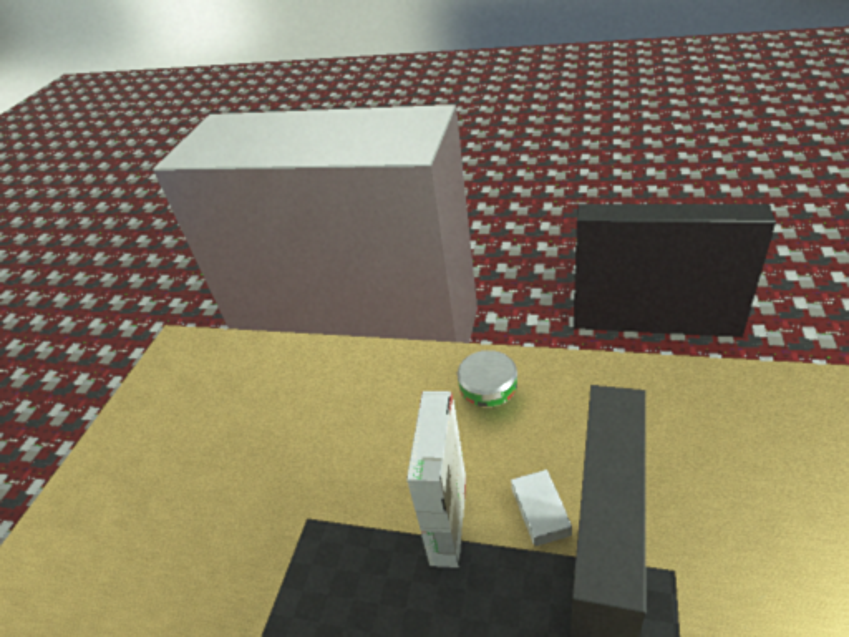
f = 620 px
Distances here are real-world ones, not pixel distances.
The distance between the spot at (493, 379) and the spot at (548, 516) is 21.3cm.
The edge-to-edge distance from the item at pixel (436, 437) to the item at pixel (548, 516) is 5.7cm.
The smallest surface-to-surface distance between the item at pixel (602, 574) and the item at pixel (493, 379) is 20.3cm.
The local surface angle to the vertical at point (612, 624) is 0°.
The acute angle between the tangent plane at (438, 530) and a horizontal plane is 90°.
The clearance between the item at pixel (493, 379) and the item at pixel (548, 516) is 13.0cm.
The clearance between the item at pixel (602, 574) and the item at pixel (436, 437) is 13.1cm.
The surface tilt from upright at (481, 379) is 90°.
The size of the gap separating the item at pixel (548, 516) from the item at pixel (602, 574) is 0.9cm.
